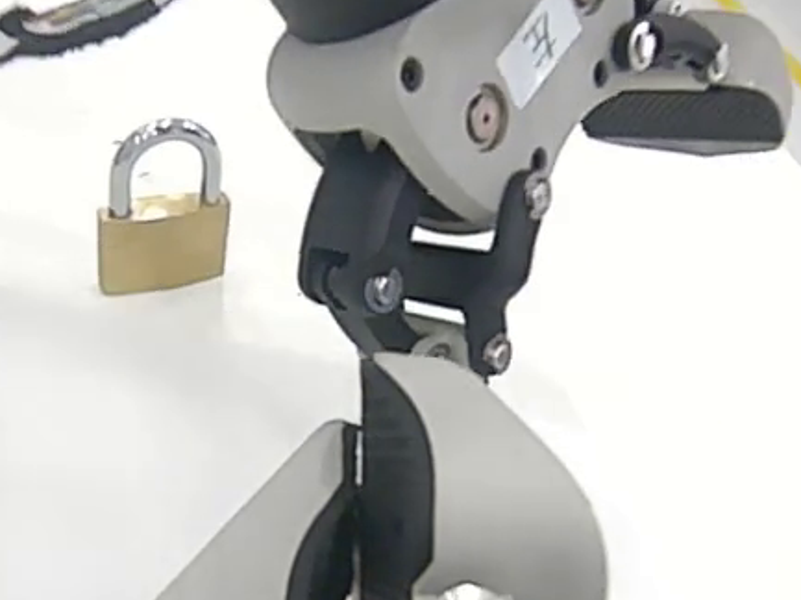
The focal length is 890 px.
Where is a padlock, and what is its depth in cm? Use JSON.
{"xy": [160, 239], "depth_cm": 30.2}
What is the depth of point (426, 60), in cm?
15.5
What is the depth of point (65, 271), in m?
0.317
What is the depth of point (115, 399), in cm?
28.1
